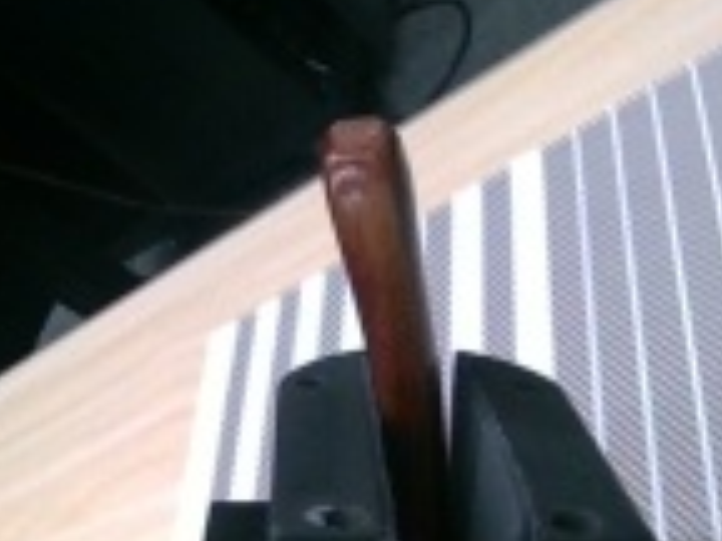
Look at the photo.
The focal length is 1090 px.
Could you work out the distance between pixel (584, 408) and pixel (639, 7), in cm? Approx. 13.8 cm
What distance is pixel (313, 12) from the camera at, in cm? Approx. 167.6 cm
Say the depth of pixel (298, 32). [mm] Approx. 1697 mm
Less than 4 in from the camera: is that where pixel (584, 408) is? No
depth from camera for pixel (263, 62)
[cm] Approx. 153.0 cm
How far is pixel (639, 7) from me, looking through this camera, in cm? Approx. 34.4 cm
